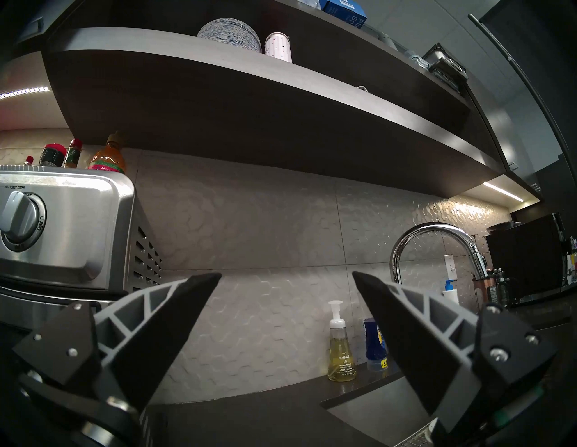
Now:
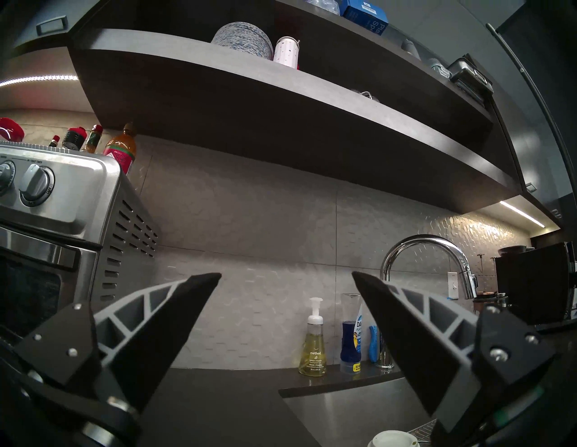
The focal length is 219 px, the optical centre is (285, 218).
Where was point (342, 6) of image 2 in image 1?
[321, 2]
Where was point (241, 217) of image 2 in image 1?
[245, 227]
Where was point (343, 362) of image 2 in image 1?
[370, 361]
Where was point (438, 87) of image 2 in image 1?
[418, 78]
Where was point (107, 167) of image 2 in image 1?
[118, 186]
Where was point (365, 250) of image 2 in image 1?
[370, 245]
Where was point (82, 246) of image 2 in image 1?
[102, 298]
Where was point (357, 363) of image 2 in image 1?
[384, 359]
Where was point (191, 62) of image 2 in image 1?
[188, 58]
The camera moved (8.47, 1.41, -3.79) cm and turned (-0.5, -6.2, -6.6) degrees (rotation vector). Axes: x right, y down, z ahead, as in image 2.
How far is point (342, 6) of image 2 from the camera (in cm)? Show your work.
Same point in image 1: (321, 2)
Lens distortion: too large to triangulate
Depth by eye ≈ 72.8 cm
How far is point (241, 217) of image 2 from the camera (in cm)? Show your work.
Same point in image 1: (245, 227)
Lens distortion: small
Corrected for the turn = (245, 227) rotated by (0.5, 6.2, 6.6) degrees = (268, 222)
Shift in x = 268 − 241 = 27 px
Pixels from centre = 268 − 285 = -17 px
Depth = (focal length × move right − pixels from centre × move ahead) ÷ shift = (219 × 8.47 − (-17) × (-3.79)) ÷ 27 = (1854.93 − 64.43) ÷ 27 = 1790.5 ÷ 27 = 66.3 cm
